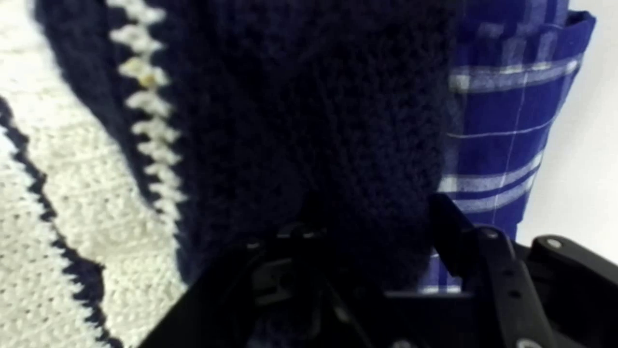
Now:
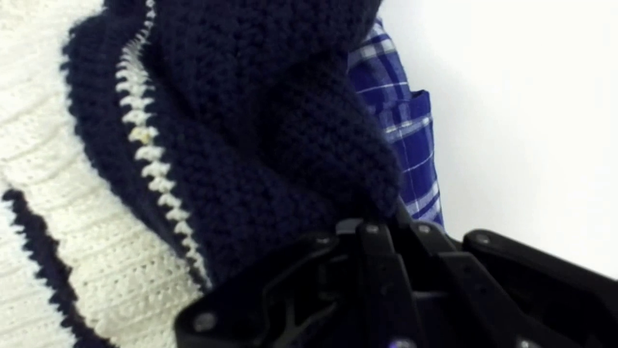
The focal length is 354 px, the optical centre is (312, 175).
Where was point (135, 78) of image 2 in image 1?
out of view
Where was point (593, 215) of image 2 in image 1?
out of view
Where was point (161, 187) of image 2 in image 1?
moved
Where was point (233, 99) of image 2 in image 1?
moved
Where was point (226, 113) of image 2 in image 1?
moved
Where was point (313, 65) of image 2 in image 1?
out of view
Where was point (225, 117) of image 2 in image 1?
moved
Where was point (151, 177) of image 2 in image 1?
moved
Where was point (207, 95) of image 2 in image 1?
moved
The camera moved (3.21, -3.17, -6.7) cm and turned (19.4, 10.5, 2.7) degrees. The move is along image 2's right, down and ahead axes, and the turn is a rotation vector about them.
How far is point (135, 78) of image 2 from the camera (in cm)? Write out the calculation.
Match in image 1: out of view, so can't triangulate
Depth: about 14.4 cm
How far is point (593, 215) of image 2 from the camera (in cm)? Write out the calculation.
Match in image 1: out of view, so can't triangulate
Depth: about 31.5 cm
